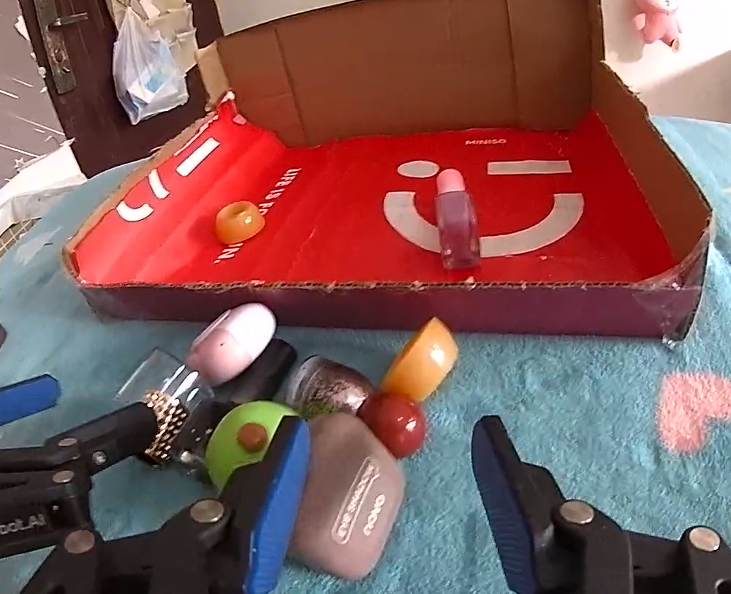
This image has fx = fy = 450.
### Find the depth of point x=449, y=147. [m]
0.375

### Find the depth of point x=207, y=250. [m]
0.319

### Find the depth of point x=647, y=269. [m]
0.194

### Find the depth of point x=495, y=92. [m]
0.358

### Find the depth of point x=151, y=445. [m]
0.160

### Find the depth of point x=105, y=530. [m]
0.161

### How far does point x=172, y=533 lie from the point of view of this shot in m?
0.069

### Estimate the true distance between point x=172, y=533 and point x=449, y=147. [m]
0.369

